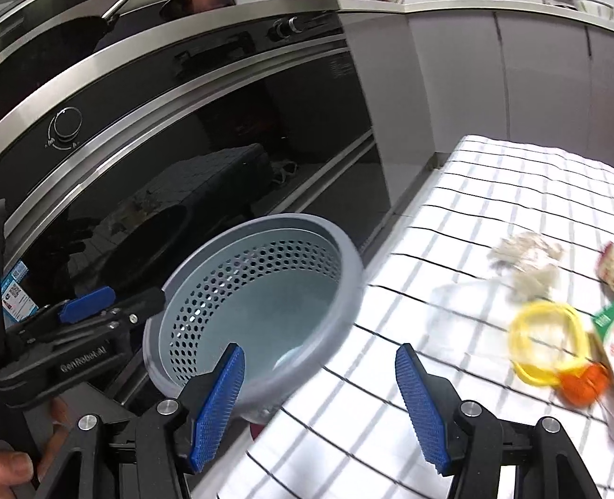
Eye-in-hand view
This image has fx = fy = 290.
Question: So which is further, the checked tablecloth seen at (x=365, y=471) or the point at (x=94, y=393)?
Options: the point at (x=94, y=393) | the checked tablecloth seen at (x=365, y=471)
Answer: the point at (x=94, y=393)

